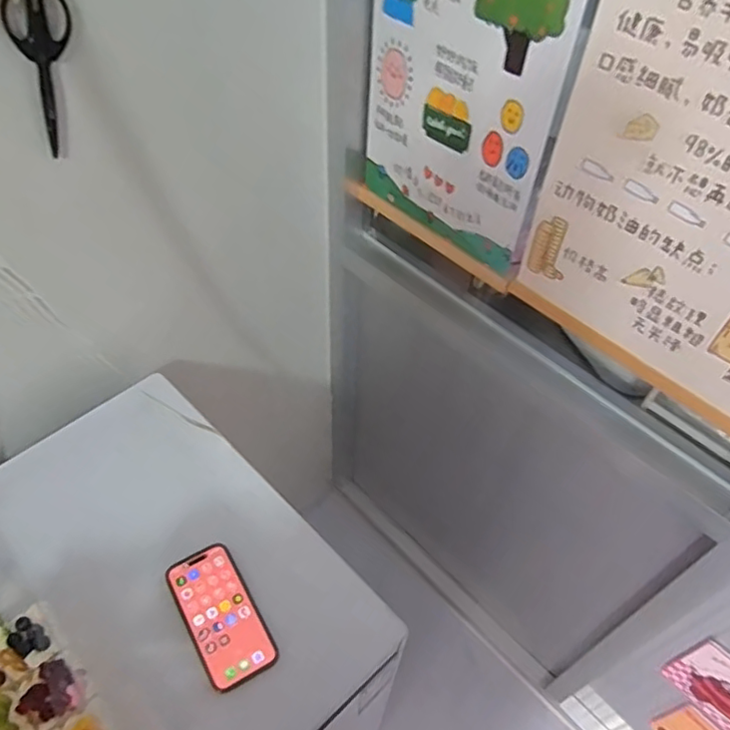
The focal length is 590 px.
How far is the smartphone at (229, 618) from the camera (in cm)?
68.3
